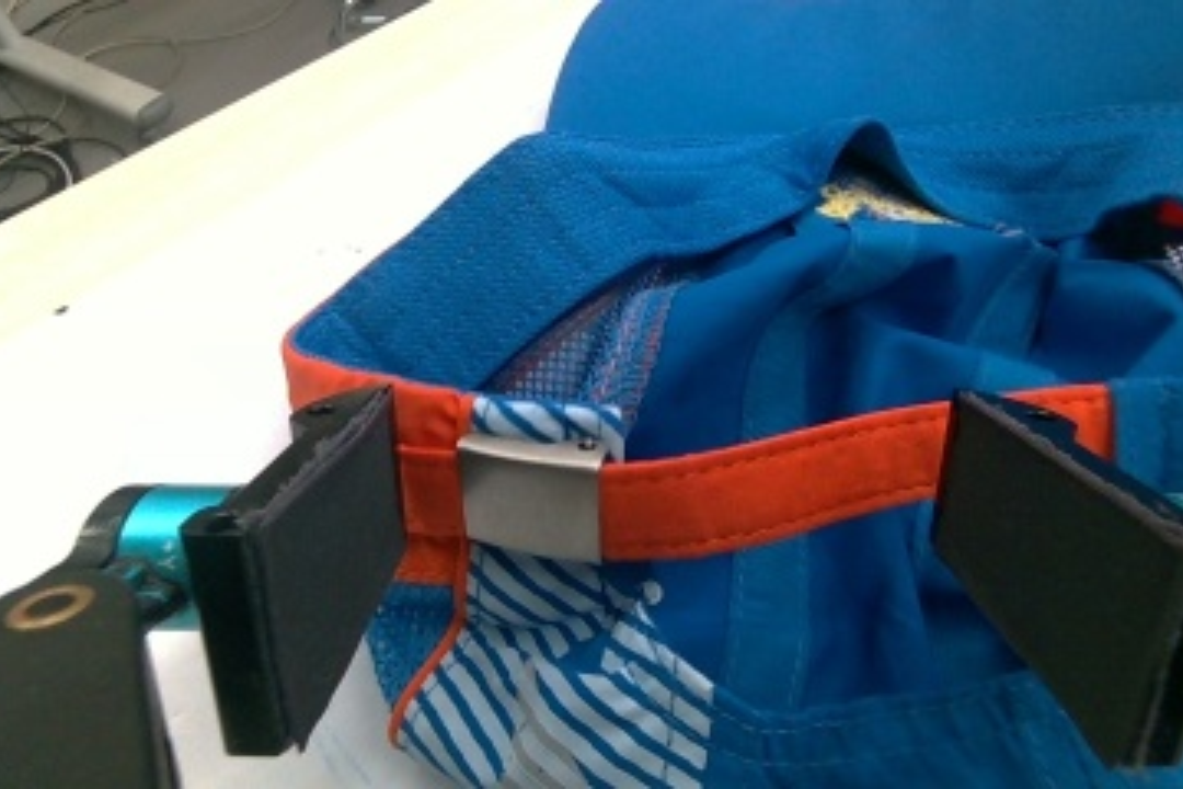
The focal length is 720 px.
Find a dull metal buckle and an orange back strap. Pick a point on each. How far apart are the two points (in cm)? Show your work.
Dull metal buckle: at (537, 494), depth ~ 9.5 cm
Orange back strap: at (757, 484), depth ~ 9.5 cm
Offset in the image plane ~ 2.9 cm
Depth offset = 9.5 - 9.5 = 0.0 cm
Total distance = sqrt(offset in the image plane**2 + depth offset**2) = sqrt(2.9**2 + 0.0**2) = 2.9 cm
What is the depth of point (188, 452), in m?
0.144
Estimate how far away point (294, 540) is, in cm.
6.5
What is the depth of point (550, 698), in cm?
9.5
